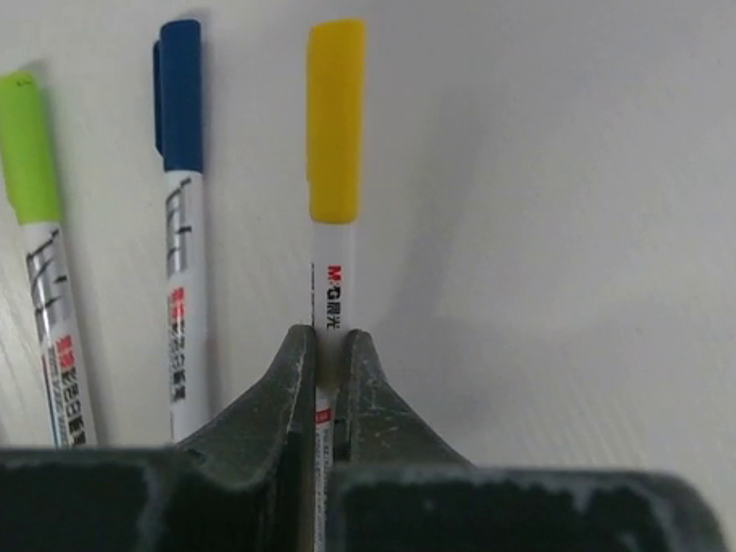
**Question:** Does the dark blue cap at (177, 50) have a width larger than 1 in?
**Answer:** No

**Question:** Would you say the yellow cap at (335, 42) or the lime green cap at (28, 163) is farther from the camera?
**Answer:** The lime green cap

